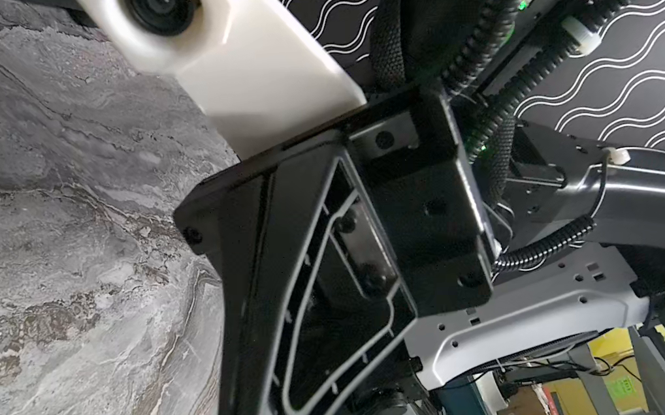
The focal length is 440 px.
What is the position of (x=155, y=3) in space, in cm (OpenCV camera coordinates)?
(-4.5, -4.8, 11.1)

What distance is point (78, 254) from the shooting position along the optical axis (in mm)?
312

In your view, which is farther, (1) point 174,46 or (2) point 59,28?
(2) point 59,28

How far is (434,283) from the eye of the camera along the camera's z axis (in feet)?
0.546

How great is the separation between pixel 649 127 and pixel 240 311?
0.734 meters

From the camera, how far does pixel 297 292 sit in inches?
4.76

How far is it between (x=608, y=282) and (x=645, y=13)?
40.3 centimetres

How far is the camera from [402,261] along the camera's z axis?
6.50 inches

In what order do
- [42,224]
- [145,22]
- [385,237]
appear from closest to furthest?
[145,22] < [385,237] < [42,224]

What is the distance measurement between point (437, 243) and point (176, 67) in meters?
0.104

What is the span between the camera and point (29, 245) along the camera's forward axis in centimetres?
27.8

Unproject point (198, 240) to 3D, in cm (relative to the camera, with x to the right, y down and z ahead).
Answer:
(-5.2, 1.2, 16.4)

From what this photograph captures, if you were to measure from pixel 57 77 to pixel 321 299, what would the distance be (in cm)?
37.1

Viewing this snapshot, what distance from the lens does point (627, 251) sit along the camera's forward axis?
37.6cm

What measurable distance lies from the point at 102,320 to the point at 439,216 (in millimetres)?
265

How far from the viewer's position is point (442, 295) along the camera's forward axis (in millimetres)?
169

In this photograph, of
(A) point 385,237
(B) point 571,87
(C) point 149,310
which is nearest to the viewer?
(A) point 385,237

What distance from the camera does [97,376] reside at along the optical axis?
27.8 centimetres

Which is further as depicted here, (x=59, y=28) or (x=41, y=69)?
(x=59, y=28)

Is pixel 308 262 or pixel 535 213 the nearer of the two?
pixel 308 262

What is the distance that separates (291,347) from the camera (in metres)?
0.111

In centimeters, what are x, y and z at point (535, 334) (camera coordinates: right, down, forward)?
(17.7, 10.7, 40.5)

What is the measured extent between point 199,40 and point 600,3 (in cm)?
15.7
